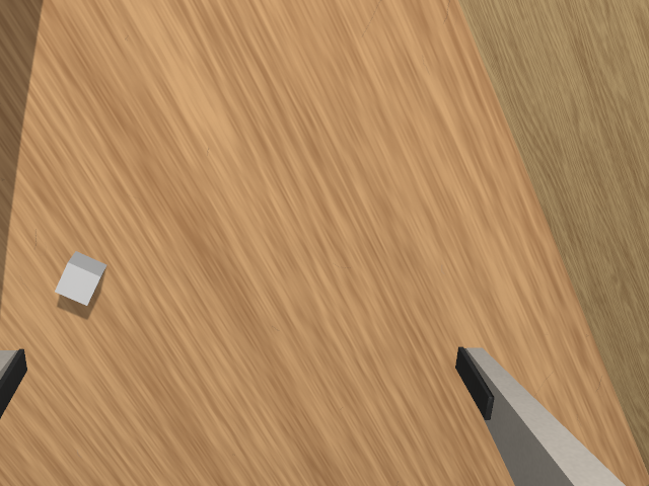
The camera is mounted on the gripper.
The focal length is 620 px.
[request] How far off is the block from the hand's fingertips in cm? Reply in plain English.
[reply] 30.7 cm.
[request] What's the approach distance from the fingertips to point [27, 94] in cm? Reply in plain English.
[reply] 29.8 cm or so.
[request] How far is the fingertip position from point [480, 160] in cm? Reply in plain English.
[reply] Something like 35.2 cm.
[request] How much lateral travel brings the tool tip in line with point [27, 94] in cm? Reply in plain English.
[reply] Looks like 14.6 cm to the left.
